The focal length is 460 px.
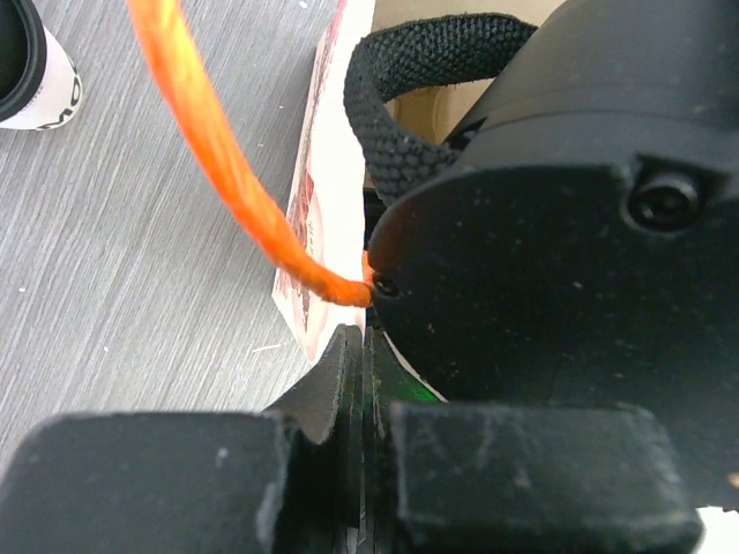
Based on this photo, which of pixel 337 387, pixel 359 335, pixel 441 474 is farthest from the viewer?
pixel 359 335

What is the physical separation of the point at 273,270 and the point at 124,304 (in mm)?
119

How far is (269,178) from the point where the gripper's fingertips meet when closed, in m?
0.254

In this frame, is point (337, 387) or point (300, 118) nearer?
point (337, 387)

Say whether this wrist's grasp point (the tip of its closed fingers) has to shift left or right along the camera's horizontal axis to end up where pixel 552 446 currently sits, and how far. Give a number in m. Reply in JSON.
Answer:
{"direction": "right", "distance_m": 0.017}

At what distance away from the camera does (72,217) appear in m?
0.336

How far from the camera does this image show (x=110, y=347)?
0.358 m

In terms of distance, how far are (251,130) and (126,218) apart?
11.8 cm

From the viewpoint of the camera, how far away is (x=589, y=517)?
30 mm

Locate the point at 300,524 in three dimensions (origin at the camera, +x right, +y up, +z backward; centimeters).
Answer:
(-0.7, -2.3, -4.3)

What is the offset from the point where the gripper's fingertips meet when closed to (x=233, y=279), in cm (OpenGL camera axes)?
(-11.0, 1.8, -22.5)

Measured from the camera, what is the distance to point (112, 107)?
33.2 centimetres

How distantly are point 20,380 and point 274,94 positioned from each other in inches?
11.68

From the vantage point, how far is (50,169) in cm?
32.7

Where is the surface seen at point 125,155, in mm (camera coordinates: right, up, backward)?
(-185, 94, -339)

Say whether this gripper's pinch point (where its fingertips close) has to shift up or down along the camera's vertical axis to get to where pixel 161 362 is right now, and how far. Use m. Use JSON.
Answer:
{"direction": "down", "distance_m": 0.050}

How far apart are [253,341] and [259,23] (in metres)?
0.254

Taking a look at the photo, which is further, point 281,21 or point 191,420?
point 281,21

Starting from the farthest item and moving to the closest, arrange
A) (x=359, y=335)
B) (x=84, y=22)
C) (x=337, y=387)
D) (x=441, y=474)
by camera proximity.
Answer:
(x=84, y=22), (x=359, y=335), (x=337, y=387), (x=441, y=474)

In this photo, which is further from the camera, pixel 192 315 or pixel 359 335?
pixel 192 315

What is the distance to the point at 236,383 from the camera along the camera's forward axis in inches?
15.33

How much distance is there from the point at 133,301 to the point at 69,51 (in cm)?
18.6

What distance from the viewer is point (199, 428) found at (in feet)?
0.110

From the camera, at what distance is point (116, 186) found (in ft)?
1.117

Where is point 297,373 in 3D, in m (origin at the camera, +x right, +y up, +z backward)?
(-0.065, -0.083, -0.402)

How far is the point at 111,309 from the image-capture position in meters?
0.353

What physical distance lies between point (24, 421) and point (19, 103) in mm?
252
